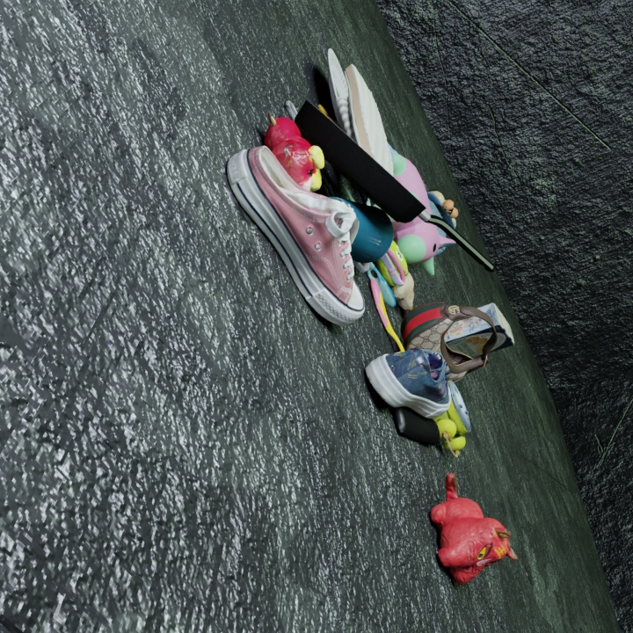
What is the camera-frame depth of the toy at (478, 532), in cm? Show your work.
Edge pixels: (447, 475), (489, 564)
Real span across the view ~ 12.6 cm
Apparent span = sqrt((489 - 447)**2 + (564 - 475)**2) = 98 px
Focal length ~ 810 px
Distance = focal length * real span / apparent span = 810 * 12.6 / 98 = 104.1 cm
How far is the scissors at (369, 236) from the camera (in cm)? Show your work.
Edge pixels: (362, 204), (393, 285)
Real span across the view ~ 12.5 cm
Apparent span = sqrt((393 - 362)**2 + (285 - 204)**2) = 87 px
Distance = focal length * real span / apparent span = 810 * 12.5 / 87 = 116.4 cm
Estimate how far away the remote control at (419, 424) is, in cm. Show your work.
Edge pixels: (392, 417), (439, 436)
Real span across the view ~ 6.8 cm
Apparent span = sqrt((439 - 392)**2 + (436 - 417)**2) = 51 px
Distance = focal length * real span / apparent span = 810 * 6.8 / 51 = 108.0 cm
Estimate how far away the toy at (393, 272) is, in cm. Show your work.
Edge pixels: (384, 253), (413, 308)
Real span across the view ~ 9.7 cm
Apparent span = sqrt((413 - 384)**2 + (308 - 253)**2) = 62 px
Distance = focal length * real span / apparent span = 810 * 9.7 / 62 = 126.7 cm
